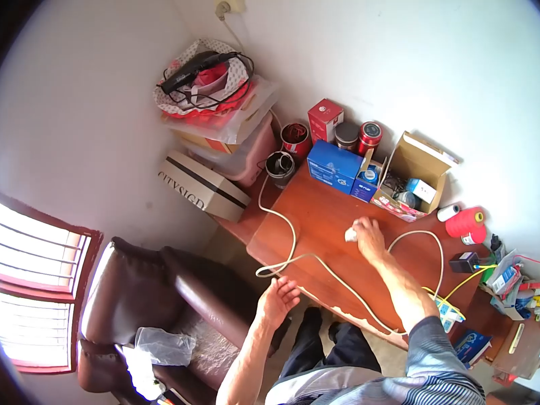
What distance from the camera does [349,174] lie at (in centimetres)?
55.8

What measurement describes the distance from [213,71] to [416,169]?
27.11 inches

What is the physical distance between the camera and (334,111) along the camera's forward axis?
1.704 feet

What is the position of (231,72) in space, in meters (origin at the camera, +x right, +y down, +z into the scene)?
(-0.111, -0.353, 0.481)

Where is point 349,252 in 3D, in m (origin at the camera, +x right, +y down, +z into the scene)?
(0.250, 0.158, 0.608)

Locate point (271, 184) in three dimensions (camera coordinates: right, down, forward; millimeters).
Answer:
(6, -75, 864)

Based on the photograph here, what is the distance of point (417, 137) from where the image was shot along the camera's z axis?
39.4cm

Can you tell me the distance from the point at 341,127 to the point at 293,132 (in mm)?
218

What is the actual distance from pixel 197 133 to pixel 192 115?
7.7 cm

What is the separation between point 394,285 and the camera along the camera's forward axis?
38.5 centimetres

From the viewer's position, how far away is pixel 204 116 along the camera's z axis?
0.576 metres

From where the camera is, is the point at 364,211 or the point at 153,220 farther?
the point at 153,220

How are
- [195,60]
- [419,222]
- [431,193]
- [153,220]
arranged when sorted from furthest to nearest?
[153,220] > [419,222] > [195,60] > [431,193]

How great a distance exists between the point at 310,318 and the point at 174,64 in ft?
4.265

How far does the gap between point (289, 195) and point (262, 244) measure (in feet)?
0.660

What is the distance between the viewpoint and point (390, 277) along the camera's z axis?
0.406 meters

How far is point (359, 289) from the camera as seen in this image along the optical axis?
575 mm

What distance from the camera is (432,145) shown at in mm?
375

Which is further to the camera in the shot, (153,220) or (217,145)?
(153,220)

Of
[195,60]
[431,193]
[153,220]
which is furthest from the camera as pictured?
[153,220]

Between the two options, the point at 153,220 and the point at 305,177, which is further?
the point at 153,220

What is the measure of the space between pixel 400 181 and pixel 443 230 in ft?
0.830

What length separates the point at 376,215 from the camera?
646mm
